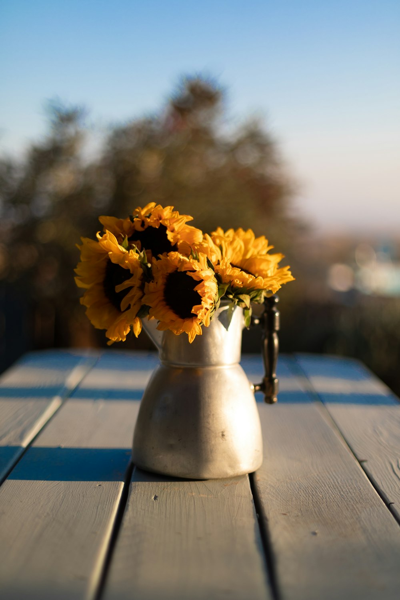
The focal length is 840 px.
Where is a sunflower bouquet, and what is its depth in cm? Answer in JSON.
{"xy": [172, 272], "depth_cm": 93.1}
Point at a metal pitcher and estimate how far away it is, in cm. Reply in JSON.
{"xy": [199, 405], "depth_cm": 96.8}
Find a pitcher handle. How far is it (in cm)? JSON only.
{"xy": [269, 349], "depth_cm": 106.4}
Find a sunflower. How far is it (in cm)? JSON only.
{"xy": [111, 286], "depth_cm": 97.4}
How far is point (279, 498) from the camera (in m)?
0.938
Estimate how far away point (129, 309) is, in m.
0.951
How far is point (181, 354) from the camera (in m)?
0.983
